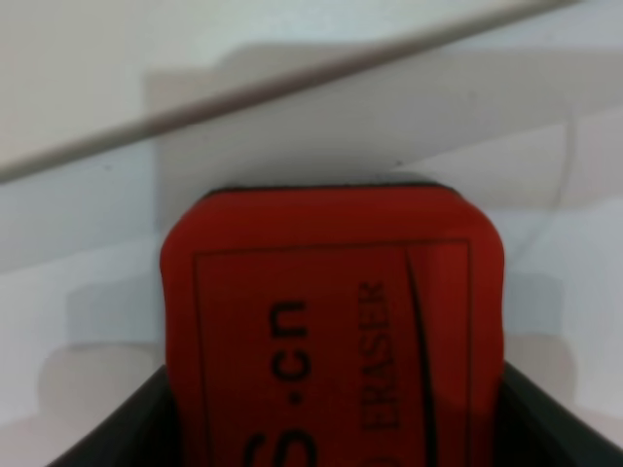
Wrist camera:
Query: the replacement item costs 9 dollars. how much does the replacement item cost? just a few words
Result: 9 dollars
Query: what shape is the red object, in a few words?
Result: a rectangle with rounded corners
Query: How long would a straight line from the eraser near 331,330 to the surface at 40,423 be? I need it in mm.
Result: 67
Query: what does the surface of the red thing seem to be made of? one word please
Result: plastic
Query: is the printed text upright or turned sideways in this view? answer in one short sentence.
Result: the text is turned sideways.
